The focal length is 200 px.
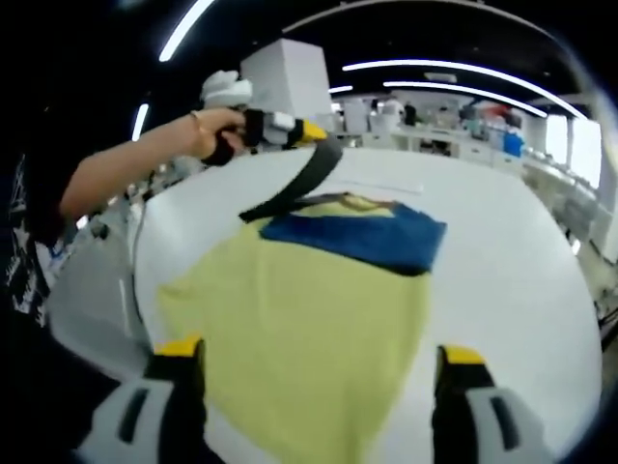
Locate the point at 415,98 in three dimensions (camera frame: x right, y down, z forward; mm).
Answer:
(2921, -4483, 4218)

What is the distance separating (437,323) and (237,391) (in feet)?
0.66

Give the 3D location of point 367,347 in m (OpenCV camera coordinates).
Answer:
(0.045, 0.087, 0.162)

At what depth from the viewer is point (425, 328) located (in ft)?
0.54

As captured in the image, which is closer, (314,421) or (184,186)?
(314,421)

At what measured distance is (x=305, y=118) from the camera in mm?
2730

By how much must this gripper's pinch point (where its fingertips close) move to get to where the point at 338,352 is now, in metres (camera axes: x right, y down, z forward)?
(0.008, 0.036, 0.036)

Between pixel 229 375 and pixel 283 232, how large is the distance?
0.810 ft

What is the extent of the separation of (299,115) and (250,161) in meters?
2.01

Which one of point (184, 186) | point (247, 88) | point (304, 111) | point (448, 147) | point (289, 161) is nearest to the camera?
point (247, 88)

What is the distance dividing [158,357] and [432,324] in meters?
0.21

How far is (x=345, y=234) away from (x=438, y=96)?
260.71 inches

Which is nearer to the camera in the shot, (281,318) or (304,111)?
(281,318)

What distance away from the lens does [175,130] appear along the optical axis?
0.488 feet

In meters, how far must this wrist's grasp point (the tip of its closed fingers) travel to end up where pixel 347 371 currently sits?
0.05

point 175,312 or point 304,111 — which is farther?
point 304,111

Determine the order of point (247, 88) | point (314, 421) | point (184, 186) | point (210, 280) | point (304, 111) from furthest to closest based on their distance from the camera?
point (304, 111) → point (184, 186) → point (210, 280) → point (247, 88) → point (314, 421)

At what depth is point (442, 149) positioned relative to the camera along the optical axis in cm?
365.6

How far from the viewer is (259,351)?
6.86 inches

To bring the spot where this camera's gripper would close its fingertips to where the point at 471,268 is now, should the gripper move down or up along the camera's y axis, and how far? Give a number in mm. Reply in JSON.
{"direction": "up", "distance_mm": 31}

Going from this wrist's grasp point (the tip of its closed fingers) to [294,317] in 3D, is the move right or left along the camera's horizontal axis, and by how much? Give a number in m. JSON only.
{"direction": "left", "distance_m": 0.035}

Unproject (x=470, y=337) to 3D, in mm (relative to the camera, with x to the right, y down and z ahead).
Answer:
(147, 84, 139)

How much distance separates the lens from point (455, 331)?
0.15 m

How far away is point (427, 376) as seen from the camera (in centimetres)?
12.6

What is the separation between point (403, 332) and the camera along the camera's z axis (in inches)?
6.53

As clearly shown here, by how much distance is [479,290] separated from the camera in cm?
17.9

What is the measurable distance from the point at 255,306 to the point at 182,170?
6174 mm
